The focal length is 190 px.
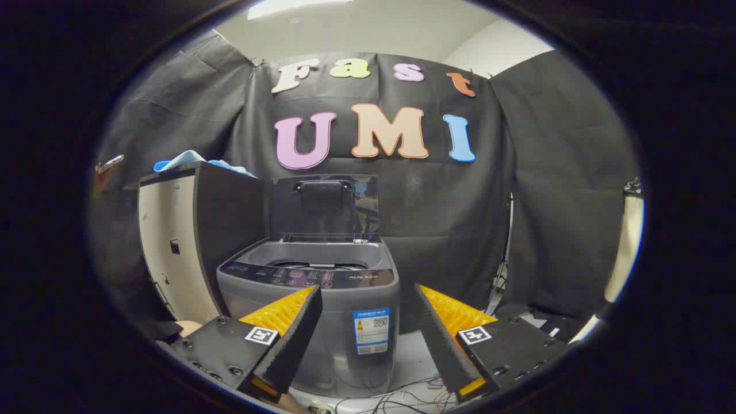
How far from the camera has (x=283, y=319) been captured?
0.086 meters

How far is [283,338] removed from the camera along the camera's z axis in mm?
65

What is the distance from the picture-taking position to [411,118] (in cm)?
74.7

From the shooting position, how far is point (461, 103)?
804mm

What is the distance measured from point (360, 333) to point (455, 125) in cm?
102.4

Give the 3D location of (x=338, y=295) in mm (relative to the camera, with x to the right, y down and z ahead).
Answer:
(-54, 148, 270)

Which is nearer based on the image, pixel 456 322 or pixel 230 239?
pixel 456 322

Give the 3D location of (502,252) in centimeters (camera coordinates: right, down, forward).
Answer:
(75.9, 25.6, 89.1)

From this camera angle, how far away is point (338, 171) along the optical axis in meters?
0.748

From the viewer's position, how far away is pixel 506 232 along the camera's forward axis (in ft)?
2.866

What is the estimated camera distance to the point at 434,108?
776 mm

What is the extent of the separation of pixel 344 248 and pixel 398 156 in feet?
1.637

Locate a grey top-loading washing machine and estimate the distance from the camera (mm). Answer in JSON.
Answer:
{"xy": [345, 307], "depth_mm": 272}

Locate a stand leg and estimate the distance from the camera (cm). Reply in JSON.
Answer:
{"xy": [503, 270], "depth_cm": 97.7}

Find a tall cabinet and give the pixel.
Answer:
(190,241)

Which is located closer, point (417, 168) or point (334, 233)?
point (334, 233)

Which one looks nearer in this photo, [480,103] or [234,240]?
[234,240]

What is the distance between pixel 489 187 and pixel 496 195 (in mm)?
73

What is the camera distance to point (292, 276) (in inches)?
11.81

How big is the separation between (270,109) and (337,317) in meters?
1.045
